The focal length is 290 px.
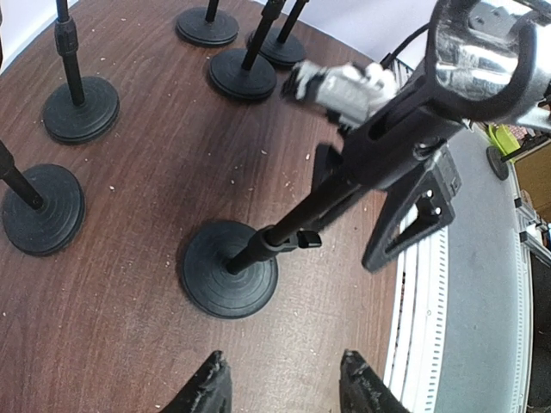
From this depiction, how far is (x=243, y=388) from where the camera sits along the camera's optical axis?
28.5 cm

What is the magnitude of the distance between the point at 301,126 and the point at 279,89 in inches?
3.15

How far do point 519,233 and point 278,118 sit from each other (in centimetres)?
75.0

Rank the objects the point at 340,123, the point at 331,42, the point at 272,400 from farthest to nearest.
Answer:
1. the point at 331,42
2. the point at 272,400
3. the point at 340,123

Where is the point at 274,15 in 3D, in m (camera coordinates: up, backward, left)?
(0.254, -0.310, 0.011)

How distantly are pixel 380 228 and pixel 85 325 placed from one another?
0.30 m

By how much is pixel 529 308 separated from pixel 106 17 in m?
1.19

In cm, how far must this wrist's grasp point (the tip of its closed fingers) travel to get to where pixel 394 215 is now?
11.5

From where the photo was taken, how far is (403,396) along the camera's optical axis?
0.35 m

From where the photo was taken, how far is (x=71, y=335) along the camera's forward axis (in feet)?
0.76

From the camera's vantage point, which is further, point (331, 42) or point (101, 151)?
point (331, 42)

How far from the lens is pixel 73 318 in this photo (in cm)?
24.0

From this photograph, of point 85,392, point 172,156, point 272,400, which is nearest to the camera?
point 85,392

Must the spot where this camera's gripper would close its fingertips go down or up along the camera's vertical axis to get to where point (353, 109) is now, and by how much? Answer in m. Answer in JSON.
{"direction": "up", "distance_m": 0.118}

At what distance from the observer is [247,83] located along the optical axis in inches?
15.99

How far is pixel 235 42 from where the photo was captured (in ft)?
1.48

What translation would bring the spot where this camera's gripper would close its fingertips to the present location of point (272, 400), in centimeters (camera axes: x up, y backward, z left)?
(-16.3, -19.8, 1.3)

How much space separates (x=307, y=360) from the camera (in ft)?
1.06

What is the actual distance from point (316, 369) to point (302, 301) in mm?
89

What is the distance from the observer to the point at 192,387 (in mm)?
68

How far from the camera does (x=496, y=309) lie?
498mm

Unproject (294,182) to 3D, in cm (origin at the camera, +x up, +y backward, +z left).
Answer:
(4.5, -39.9, -1.6)

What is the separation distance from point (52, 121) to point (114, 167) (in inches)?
4.46

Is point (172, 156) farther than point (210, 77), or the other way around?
point (210, 77)

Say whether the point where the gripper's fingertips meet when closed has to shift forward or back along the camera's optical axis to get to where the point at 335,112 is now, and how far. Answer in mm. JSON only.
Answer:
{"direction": "forward", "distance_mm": 74}

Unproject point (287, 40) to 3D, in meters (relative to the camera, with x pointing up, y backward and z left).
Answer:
(0.330, -0.481, -0.009)
